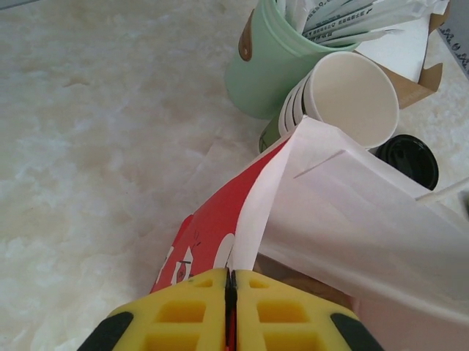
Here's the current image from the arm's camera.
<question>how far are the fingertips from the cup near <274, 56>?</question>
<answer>238 millimeters</answer>
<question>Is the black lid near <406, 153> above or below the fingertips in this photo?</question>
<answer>above</answer>
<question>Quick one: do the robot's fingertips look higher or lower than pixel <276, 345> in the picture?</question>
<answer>higher</answer>
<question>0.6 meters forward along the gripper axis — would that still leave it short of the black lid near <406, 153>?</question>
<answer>no</answer>
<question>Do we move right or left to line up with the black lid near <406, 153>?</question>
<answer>right</answer>
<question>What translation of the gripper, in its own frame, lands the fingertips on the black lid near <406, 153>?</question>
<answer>right by 253 millimeters; down by 77 millimeters; forward by 321 millimeters</answer>
